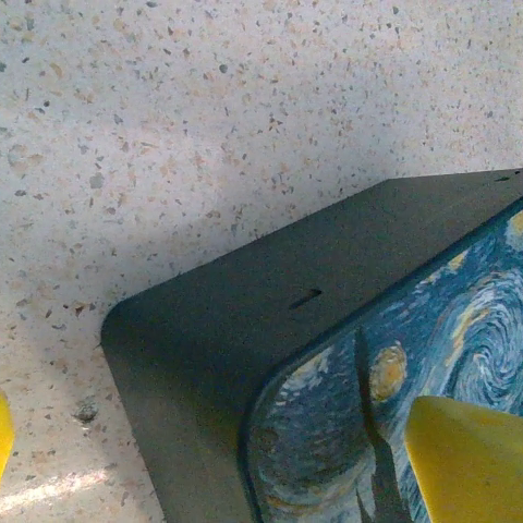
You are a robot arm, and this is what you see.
How far sideways must you move the gripper to be aligned with the painted lid @ <463, 328>? Use a full sentence.
Answer: The left-right offset of the painted lid @ <463, 328> with respect to the end effector is 65 mm to the right.
how far forward must the claw go to be level with the painted lid @ <463, 328>
Use a full sentence.
Answer: In the gripper's forward direction, the gap from the tips to the painted lid @ <463, 328> measures 22 mm.
Looking through the gripper camera, what's the vertical distance between the gripper's aim line and the painted lid @ <463, 328>? Use a full sentence.
Answer: Aligning the fingers with the painted lid @ <463, 328>, as seen in the wrist camera, takes a vertical move of 9 mm up.
